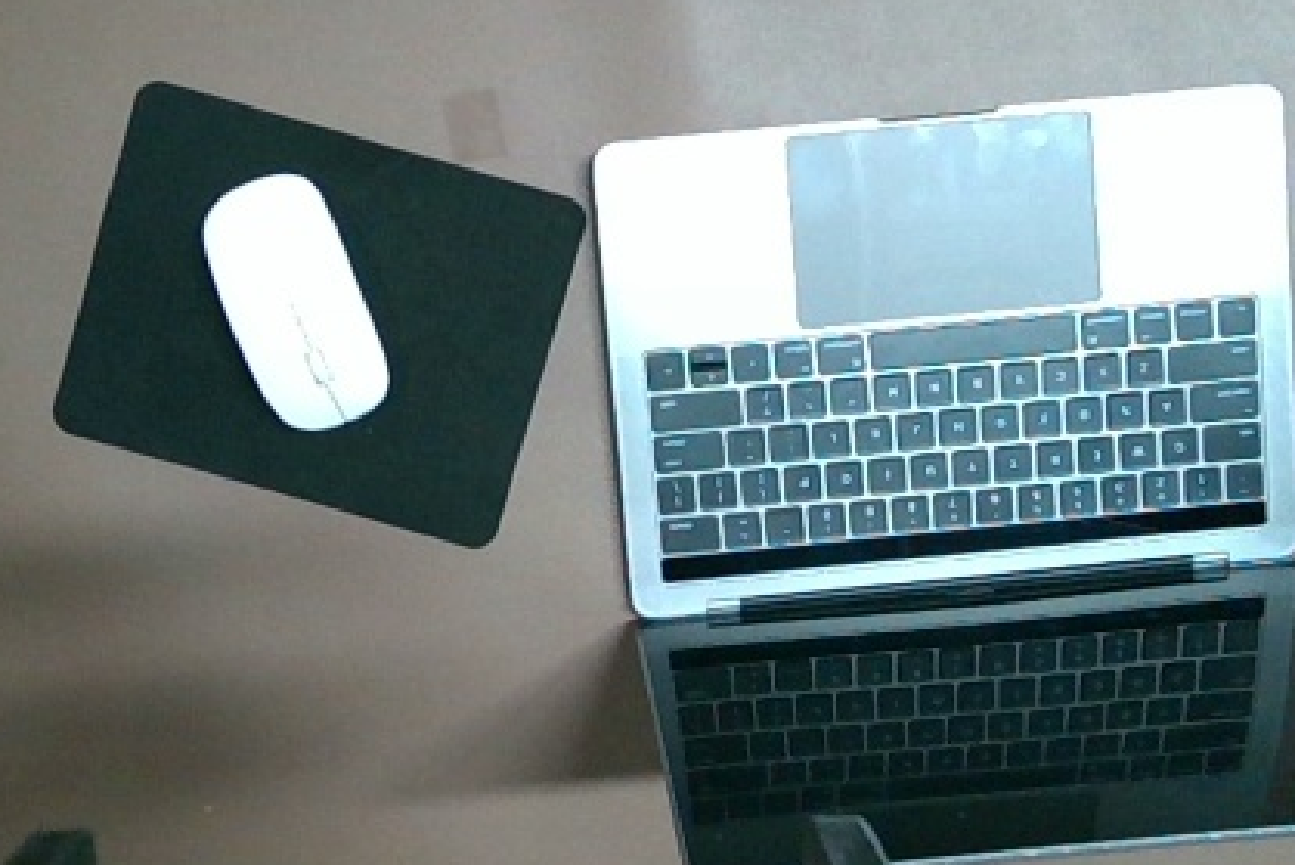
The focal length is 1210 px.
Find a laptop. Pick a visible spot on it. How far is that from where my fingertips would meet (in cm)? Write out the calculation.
Where the fingertips would meet: at (457, 852), depth ≈ 16.4 cm
Laptop: at (974, 351), depth ≈ 52.8 cm
Forward = object depth − fingertip depth = 52.8 − 16.4 = 36.4 cm
Right of the fingertips ≈ 20.5 cm
Down from the fingertips ≈ -8.2 cm
Total distance = √(forward² + right² + down²) = √(36.4² + 20.5² + (-8.2)²) = 42.6 cm
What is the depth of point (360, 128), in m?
0.528
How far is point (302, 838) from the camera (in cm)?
55.3
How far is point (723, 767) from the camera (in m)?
0.410
